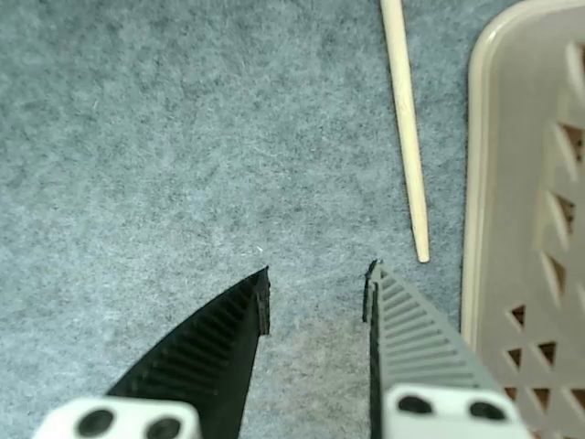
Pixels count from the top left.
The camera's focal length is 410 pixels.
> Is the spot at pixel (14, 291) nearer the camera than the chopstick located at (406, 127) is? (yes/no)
No.
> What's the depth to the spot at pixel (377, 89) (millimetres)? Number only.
132
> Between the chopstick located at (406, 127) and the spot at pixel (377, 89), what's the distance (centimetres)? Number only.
1.6
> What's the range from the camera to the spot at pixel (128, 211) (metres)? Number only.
0.148
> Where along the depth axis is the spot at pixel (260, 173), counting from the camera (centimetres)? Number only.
14.2
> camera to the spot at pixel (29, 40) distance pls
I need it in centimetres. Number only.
12.8
